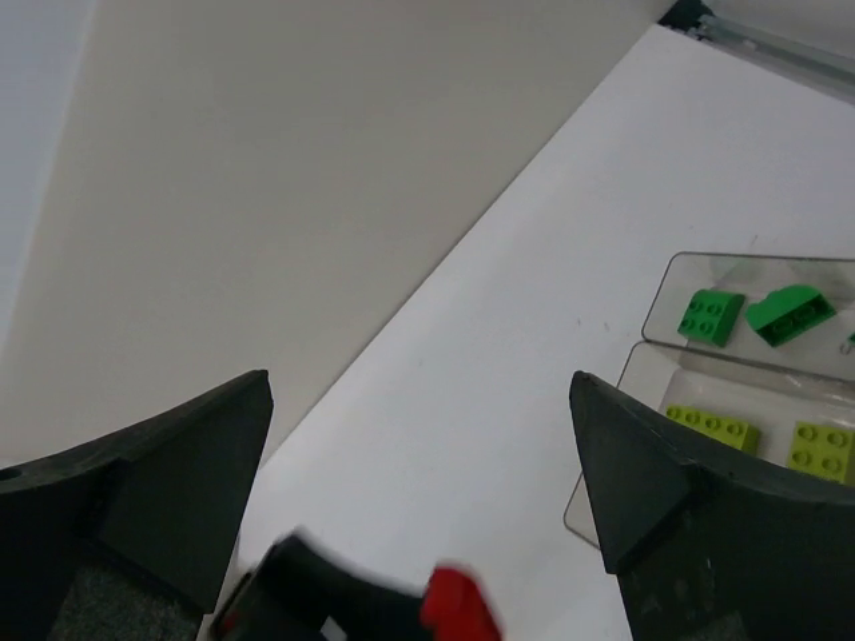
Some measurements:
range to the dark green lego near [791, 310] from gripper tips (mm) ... 335
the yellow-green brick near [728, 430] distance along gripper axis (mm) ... 96
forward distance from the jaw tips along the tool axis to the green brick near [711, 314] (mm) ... 190
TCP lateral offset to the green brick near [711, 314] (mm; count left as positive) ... -222
